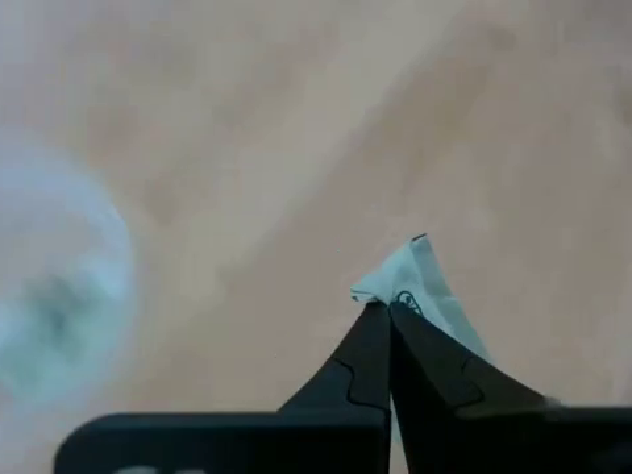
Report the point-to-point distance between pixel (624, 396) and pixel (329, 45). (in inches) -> Around 10.0 in
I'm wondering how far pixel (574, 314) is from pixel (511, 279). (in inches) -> Around 1.4 in
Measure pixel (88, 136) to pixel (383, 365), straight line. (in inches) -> Around 8.4 in
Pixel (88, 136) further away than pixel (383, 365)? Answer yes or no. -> Yes
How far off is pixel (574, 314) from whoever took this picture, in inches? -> Around 8.2 in
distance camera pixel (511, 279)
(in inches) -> Around 8.4 in
